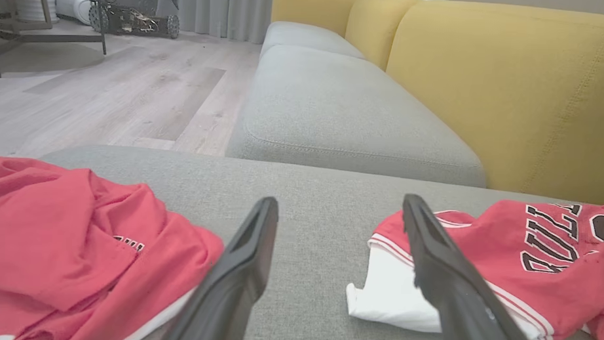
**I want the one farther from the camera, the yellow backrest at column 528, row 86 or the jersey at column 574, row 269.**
The yellow backrest.

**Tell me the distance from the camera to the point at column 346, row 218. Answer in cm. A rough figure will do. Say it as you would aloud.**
Thirty-four centimetres.

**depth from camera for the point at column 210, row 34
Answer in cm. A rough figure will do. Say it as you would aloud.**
Three hundred forty-eight centimetres.

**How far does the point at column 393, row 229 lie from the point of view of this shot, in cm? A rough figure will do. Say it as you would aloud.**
Thirty-one centimetres.

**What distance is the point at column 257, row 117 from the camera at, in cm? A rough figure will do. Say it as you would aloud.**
Sixty-eight centimetres.

